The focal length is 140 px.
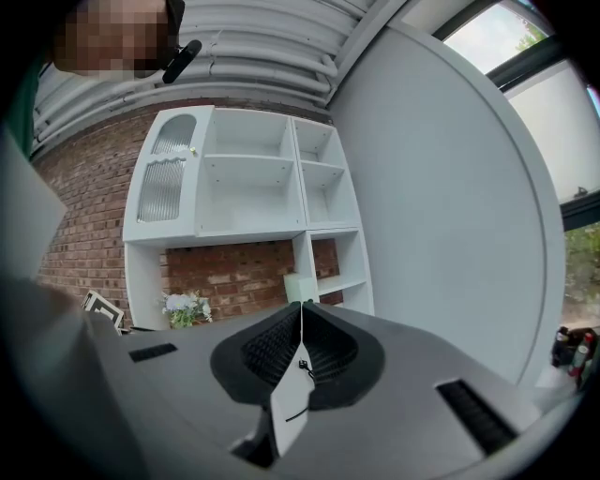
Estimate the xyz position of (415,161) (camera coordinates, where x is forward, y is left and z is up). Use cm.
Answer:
(63.1, -65.5, 41.9)

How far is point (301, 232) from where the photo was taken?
1.988 feet

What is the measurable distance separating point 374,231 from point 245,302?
3.132 ft

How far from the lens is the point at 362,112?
89.5 cm

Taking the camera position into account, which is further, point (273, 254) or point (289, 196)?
point (273, 254)

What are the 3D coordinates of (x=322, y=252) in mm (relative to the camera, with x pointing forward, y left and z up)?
(908, -130, -118)

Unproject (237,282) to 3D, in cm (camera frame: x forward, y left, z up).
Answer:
(70.4, 34.7, -26.0)

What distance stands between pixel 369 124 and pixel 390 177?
0.49 m

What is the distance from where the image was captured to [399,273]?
77.9 cm

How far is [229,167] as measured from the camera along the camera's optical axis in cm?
55.8

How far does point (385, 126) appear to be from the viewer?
2.460 ft

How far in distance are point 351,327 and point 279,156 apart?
93.2 centimetres

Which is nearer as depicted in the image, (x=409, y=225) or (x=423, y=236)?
(x=423, y=236)

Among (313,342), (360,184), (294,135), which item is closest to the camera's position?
(313,342)

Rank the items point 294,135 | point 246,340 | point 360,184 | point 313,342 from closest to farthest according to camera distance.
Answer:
point 246,340, point 313,342, point 294,135, point 360,184

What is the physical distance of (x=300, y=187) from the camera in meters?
0.59

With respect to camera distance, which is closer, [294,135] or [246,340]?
[246,340]

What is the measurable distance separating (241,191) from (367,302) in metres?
0.88

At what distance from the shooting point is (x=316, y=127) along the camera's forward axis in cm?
72.9

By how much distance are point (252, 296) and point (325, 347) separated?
75.4 cm

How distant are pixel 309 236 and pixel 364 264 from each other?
12.24 inches

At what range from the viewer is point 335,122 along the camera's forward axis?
1217 mm

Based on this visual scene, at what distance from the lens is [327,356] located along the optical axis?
0.235ft
